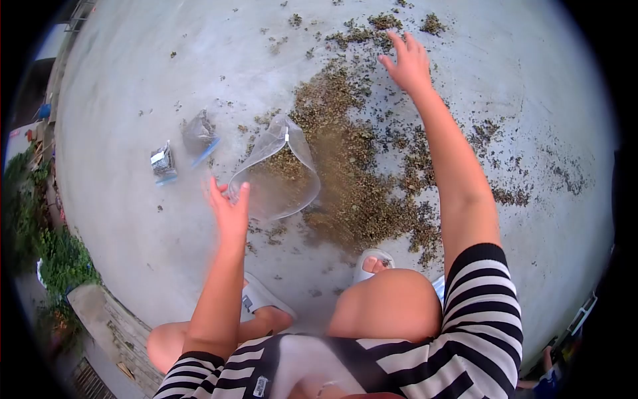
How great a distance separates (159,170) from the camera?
1.776 ft

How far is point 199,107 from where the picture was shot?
52.9 cm

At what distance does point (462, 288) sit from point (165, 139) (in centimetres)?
87.1

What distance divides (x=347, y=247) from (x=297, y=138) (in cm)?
31.3

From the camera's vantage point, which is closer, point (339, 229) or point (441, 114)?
point (441, 114)

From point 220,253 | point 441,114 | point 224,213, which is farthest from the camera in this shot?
point 224,213

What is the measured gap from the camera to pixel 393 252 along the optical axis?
54.6 centimetres

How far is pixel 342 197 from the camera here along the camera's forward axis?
1.658 feet

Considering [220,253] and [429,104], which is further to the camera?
[220,253]

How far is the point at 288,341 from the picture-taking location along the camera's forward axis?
0.667 feet

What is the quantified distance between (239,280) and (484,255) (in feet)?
1.282

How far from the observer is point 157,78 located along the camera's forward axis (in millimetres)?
519

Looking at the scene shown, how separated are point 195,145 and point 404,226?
2.095ft

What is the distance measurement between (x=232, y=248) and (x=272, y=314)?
1.231ft

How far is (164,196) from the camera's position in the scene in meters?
0.639

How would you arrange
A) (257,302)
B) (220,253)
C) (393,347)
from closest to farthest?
(393,347)
(220,253)
(257,302)

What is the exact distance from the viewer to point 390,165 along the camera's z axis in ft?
1.605

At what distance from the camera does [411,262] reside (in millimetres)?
547

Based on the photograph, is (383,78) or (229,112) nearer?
(383,78)

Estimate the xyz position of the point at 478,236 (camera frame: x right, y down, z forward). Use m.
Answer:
(0.233, 0.056, 0.220)

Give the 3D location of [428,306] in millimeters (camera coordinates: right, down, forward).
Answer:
(127, 123, 181)

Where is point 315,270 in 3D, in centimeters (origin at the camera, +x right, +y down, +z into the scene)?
(-0.1, 22.7, 60.6)

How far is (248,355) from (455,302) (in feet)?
0.855
